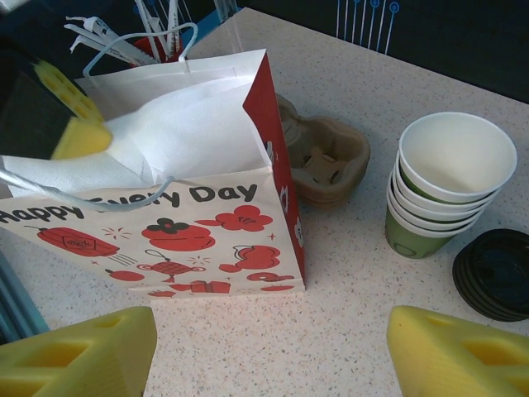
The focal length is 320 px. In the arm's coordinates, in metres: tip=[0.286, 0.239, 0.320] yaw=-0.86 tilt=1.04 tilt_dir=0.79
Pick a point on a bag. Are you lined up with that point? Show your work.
Bag: pixel (165, 222)
Spot straight below the gripper: (311, 385)
Error right in the picture ≈ -0.091 m
Error up in the picture ≈ 0.095 m
Picture right, in the arm's axes = (cos(yaw), sin(yaw)) = (cos(-0.86), sin(-0.86)) = (0.652, -0.758)
Picture up, in the arm's axes = (-sin(yaw), cos(yaw)) = (0.758, 0.652)
Move = error right × picture right + error up × picture up = -0.091 × (0.652, -0.758) + 0.095 × (0.758, 0.652) = (0.013, 0.131) m
Target = tip + move = (0.286, 0.239) + (0.013, 0.131) = (0.299, 0.370) m
Distance to move = √(0.013² + 0.131²) = 0.132 m
Lined up (within 0.02 m)? 0.132 ≥ 0.02, so no
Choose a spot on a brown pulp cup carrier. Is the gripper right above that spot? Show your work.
Brown pulp cup carrier: pixel (326, 161)
Spot straight below the gripper: (311, 385)
Error right in the picture ≈ 0.045 m
Error up in the picture ≈ 0.262 m
Picture right, in the arm's axes = (cos(yaw), sin(yaw)) = (cos(-0.86), sin(-0.86)) = (0.652, -0.758)
Picture up, in the arm's axes = (-sin(yaw), cos(yaw)) = (0.758, 0.652)
Move = error right × picture right + error up × picture up = 0.045 × (0.652, -0.758) + 0.262 × (0.758, 0.652) = (0.228, 0.137) m
Target = tip + move = (0.286, 0.239) + (0.228, 0.137) = (0.514, 0.376) m
Distance to move = √(0.228² + 0.137²) = 0.266 m
Lined up (within 0.02 m)? 0.266 ≥ 0.02, so no
